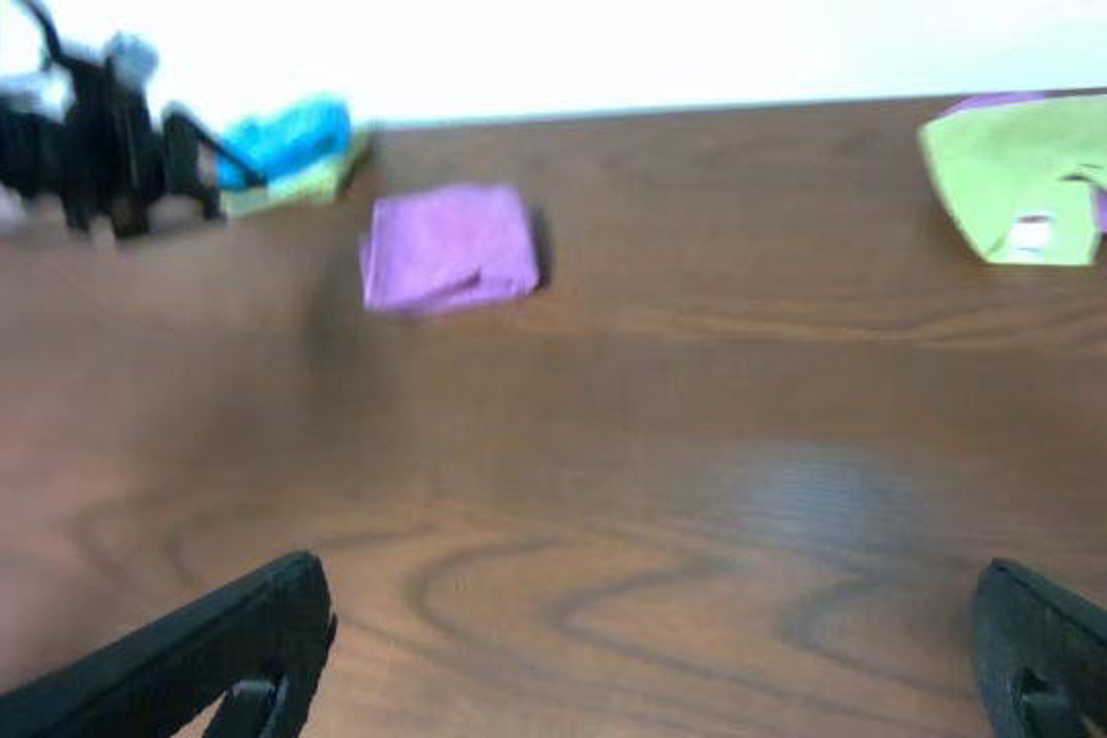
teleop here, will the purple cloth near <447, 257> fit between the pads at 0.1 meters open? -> No.
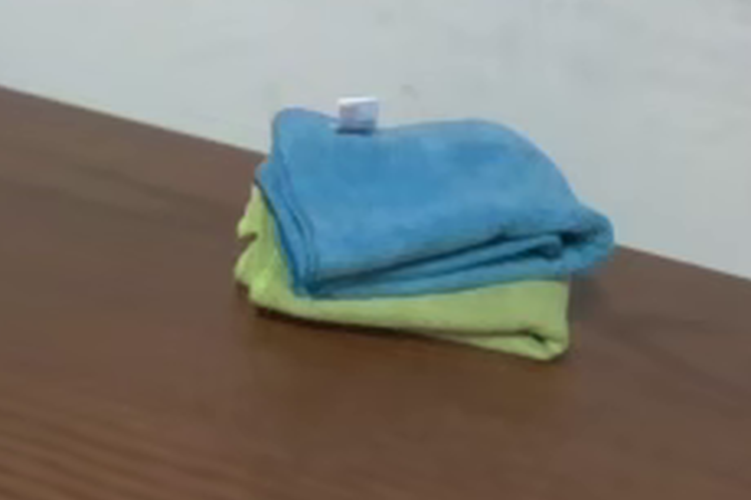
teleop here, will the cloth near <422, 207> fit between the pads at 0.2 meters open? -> Yes.
